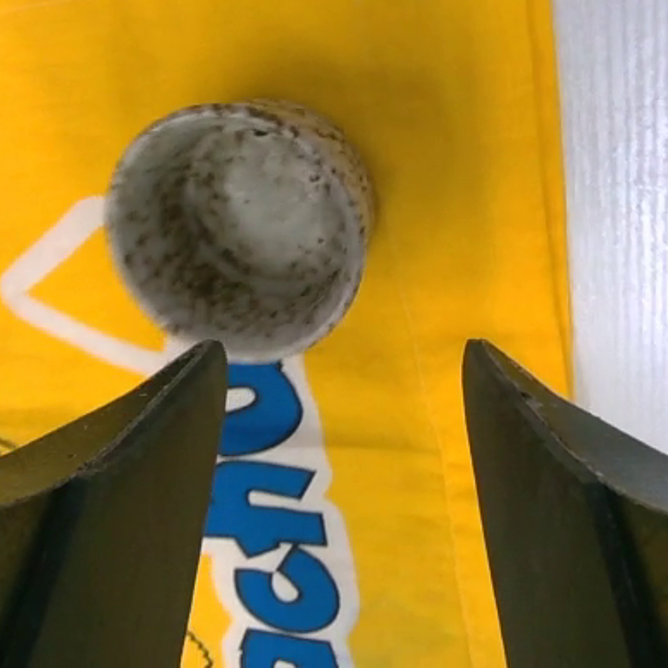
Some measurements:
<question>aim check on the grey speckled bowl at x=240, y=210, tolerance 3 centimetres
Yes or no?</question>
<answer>no</answer>
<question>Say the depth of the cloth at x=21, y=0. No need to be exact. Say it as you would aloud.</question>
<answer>twenty-one centimetres</answer>
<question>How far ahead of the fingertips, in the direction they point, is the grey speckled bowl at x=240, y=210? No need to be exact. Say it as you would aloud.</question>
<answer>seven centimetres</answer>
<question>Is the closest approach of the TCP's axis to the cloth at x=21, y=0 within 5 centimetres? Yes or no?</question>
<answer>no</answer>
